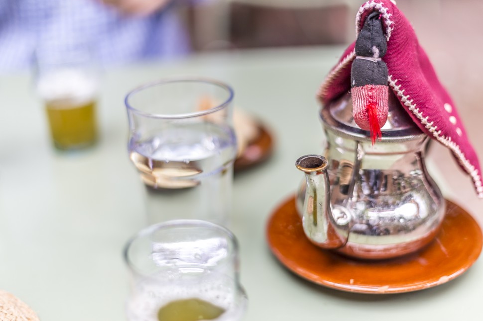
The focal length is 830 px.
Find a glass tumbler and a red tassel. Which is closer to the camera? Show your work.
Glass tumbler: at (183, 147), depth ~ 64.7 cm
Red tassel: at (374, 122), depth ~ 52.7 cm
Compare the depths: 52.7 < 64.7
Closer to the camera: red tassel
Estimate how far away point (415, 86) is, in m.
0.538
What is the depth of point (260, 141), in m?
0.771
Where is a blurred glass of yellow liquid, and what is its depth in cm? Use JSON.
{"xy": [70, 107], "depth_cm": 77.7}
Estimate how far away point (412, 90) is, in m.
0.537
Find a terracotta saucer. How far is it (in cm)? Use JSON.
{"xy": [377, 272], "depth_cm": 56.8}
